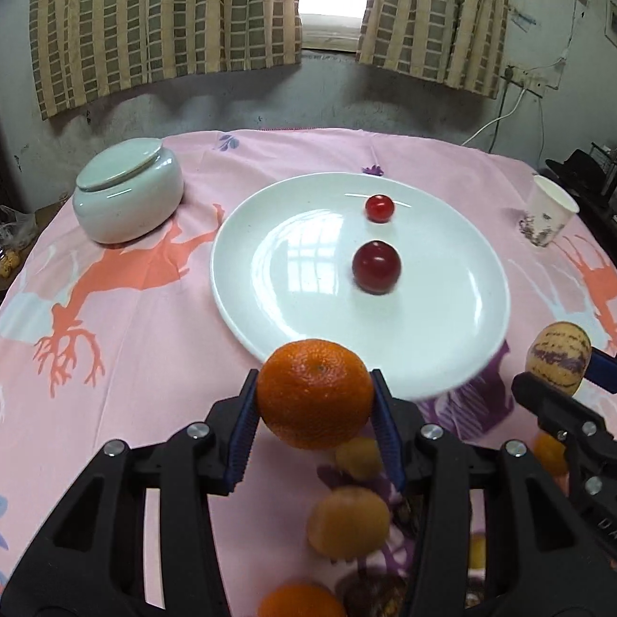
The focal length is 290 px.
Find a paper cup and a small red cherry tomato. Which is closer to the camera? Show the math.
Paper cup: at (548, 219), depth ~ 25.8 cm
Small red cherry tomato: at (378, 208), depth ~ 28.3 cm
Compare the depths: 25.8 < 28.3
Closer: paper cup
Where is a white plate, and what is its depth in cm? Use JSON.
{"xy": [294, 309], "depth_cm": 22.4}
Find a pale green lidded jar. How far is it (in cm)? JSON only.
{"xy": [128, 195], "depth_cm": 23.1}
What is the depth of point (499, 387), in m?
0.192
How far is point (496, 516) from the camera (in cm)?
4.9
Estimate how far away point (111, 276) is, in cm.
23.8
